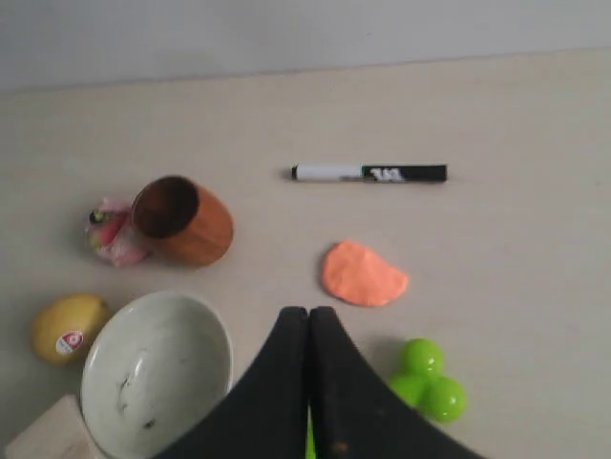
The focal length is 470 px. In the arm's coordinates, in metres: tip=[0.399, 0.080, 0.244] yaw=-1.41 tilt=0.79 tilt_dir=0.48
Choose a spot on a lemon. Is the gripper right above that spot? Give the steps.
Lemon: at (64, 330)
Going straight down, the gripper lands at: (401, 382)
Error right in the image ≈ -0.278 m
Error up in the image ≈ 0.041 m
Image right, in the arm's axes = (cos(yaw), sin(yaw)) = (cos(-1.41), sin(-1.41)) = (0.160, -0.987)
Image up, in the arm's axes = (-sin(yaw), cos(yaw)) = (0.987, 0.160)
Move = error right · image right + error up · image up = -0.278 · (0.160, -0.987) + 0.041 · (0.987, 0.160) = (-0.004, 0.281) m
Goal = tip + move = (0.399, 0.080) + (-0.004, 0.281) = (0.395, 0.361) m
Distance to move = √((-0.004)² + 0.281²) = 0.281 m
Lined up (within 0.02 m)? 0.281 ≥ 0.02, so no
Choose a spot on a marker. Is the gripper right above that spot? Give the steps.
Marker: at (372, 172)
Going straight down, the gripper lands at: (401, 382)
Error right in the image ≈ -0.017 m
Error up in the image ≈ 0.183 m
Image right, in the arm's axes = (cos(yaw), sin(yaw)) = (cos(-1.41), sin(-1.41)) = (0.160, -0.987)
Image up, in the arm's axes = (-sin(yaw), cos(yaw)) = (0.987, 0.160)
Move = error right · image right + error up · image up = -0.017 · (0.160, -0.987) + 0.183 · (0.987, 0.160) = (0.178, 0.046) m
Goal = tip + move = (0.399, 0.080) + (0.178, 0.046) = (0.577, 0.126) m
Distance to move = √(0.178² + 0.046²) = 0.184 m
Lined up (within 0.02 m)? 0.184 ≥ 0.02, so no
